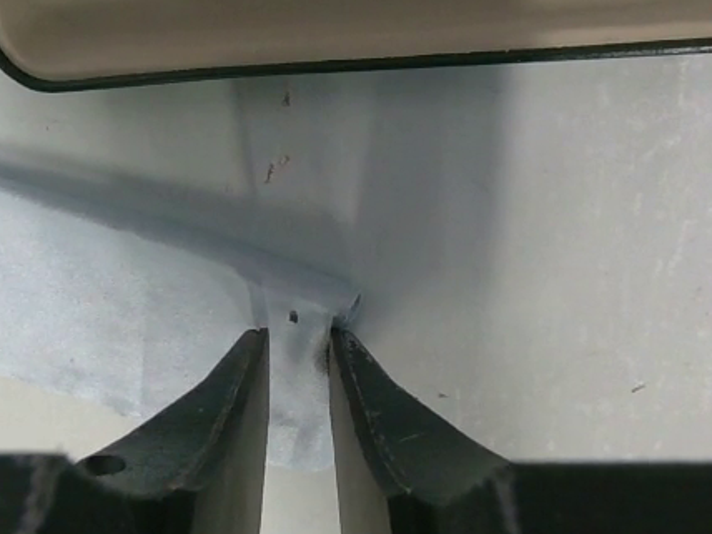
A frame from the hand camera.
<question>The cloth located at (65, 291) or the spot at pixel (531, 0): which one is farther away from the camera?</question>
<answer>the cloth located at (65, 291)</answer>
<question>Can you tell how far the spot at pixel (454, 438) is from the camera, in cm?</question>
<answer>8.7 centimeters</answer>
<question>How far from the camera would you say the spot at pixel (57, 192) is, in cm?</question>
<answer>15.1 centimeters</answer>
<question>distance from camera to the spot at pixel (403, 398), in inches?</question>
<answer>4.0 inches</answer>
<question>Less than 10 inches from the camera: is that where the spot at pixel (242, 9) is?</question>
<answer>yep</answer>
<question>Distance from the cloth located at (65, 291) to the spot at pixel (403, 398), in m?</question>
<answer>0.102 meters</answer>
